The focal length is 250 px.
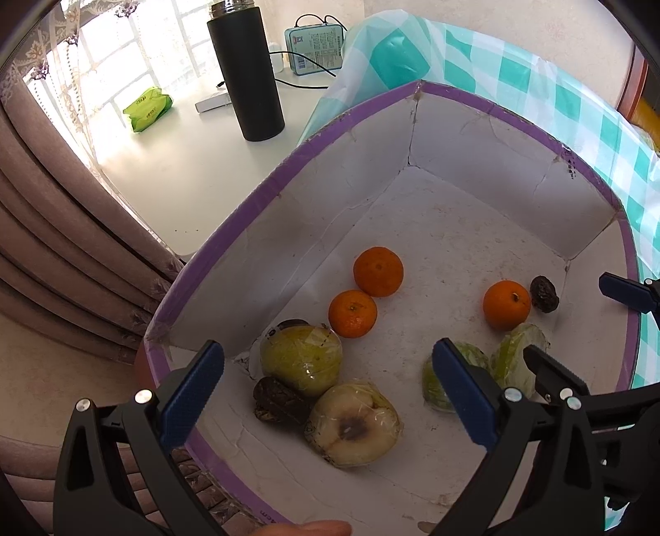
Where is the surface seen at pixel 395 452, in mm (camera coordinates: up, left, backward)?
(-145, -53, -160)

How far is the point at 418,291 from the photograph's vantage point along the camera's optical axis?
0.22m

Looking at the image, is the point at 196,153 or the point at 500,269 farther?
the point at 196,153

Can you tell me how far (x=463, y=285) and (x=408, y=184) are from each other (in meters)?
0.13

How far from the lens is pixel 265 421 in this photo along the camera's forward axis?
5.81 inches

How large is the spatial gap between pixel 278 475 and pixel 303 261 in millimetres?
165

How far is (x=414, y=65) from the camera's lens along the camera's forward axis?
0.586 feet

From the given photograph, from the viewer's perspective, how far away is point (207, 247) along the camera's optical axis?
0.398 ft

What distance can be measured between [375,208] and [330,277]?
91 mm

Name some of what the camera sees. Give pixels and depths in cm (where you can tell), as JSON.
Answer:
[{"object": "black flask", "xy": [247, 74], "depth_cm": 22.8}, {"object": "green packet", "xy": [149, 107], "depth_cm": 42.4}, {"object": "blue tin", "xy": [315, 49]}, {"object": "brown curtain", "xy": [62, 256]}, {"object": "dark wrinkled fruit", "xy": [278, 400], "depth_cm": 14.7}]

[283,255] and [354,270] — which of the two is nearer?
[283,255]

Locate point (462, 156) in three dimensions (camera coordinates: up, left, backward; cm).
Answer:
(12.4, -14.4, -22.7)

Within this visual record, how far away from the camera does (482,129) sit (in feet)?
0.62

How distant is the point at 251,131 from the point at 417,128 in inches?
8.68

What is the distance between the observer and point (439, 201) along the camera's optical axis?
25.5 centimetres

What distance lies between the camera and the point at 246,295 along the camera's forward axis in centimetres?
17.0

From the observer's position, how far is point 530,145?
0.16 m

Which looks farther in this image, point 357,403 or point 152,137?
point 152,137
